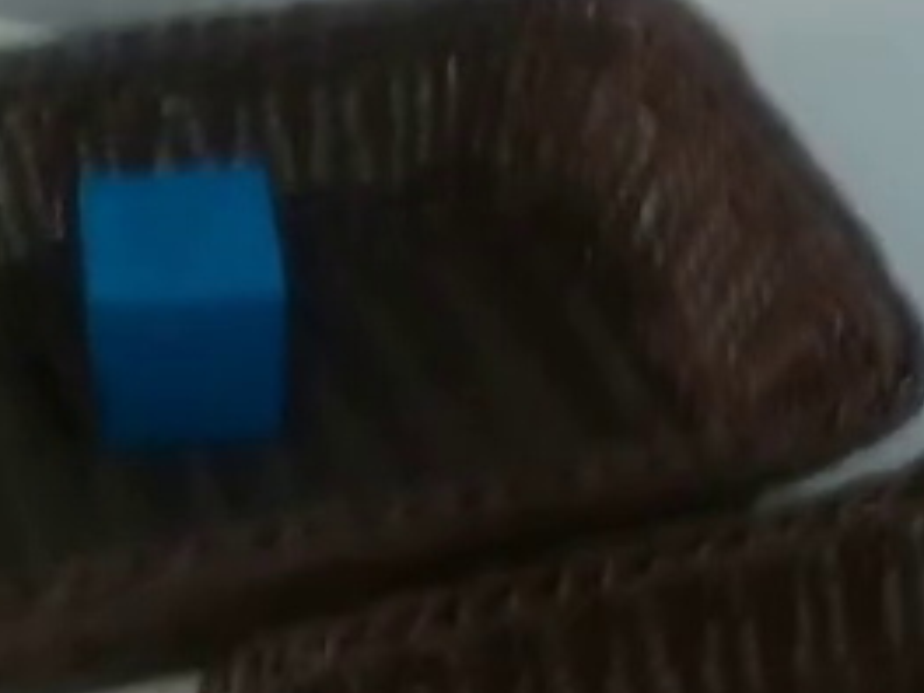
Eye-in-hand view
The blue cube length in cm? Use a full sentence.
Taking its longest dimension, the blue cube measures about 7.0 centimetres.
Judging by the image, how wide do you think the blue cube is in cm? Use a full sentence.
The span of the blue cube from edge to edge is 4.9 centimetres.
